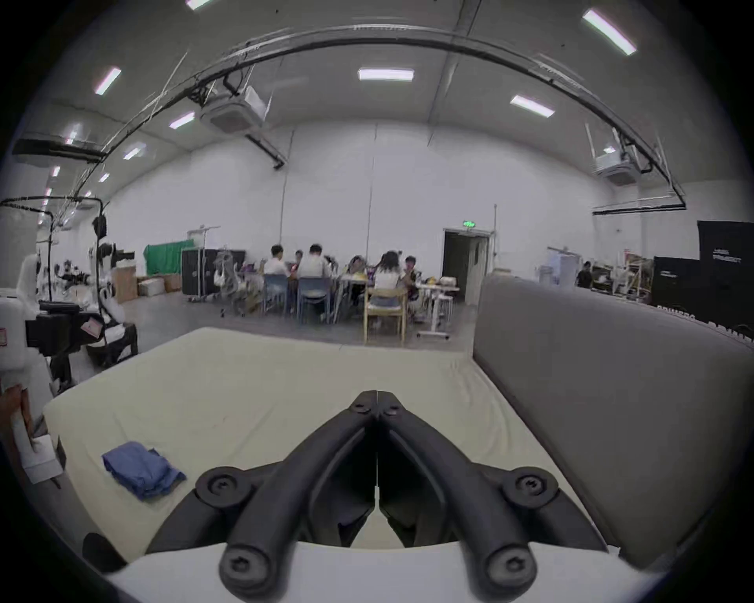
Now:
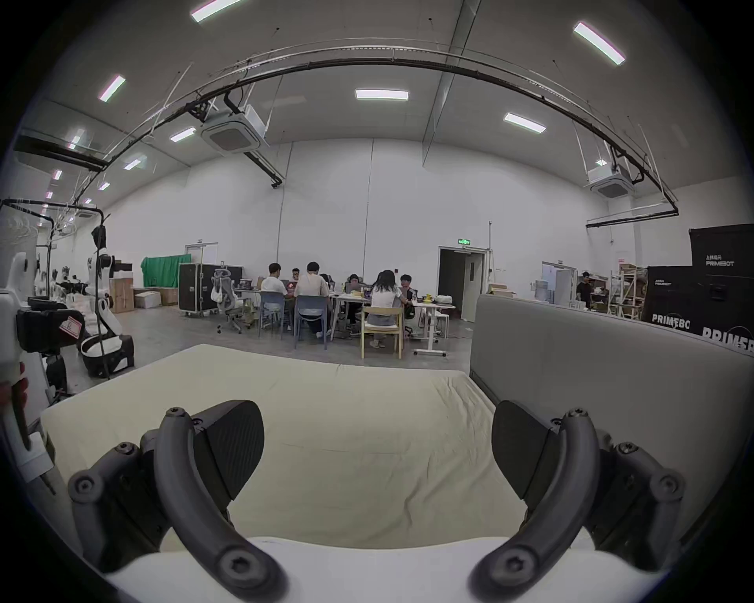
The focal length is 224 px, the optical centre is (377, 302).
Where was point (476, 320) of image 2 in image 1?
[480, 303]
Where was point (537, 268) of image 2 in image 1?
[542, 253]
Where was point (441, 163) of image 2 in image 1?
[446, 145]
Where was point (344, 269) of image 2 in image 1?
[348, 251]
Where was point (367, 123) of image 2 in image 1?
[370, 104]
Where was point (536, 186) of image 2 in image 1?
[543, 171]
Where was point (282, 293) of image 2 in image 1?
[285, 275]
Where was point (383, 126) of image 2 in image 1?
[387, 108]
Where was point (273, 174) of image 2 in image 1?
[275, 156]
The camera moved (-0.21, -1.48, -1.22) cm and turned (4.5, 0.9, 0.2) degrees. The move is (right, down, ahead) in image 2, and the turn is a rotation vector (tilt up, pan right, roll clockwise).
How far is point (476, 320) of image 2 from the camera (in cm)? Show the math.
Match in image 1: (480, 303)
Lens distortion: too large to triangulate
Estimated depth ≈ 127.5 cm
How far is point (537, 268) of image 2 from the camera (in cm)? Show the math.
Match in image 1: (542, 253)
Lens distortion: too large to triangulate
Estimated depth ≈ 609.6 cm
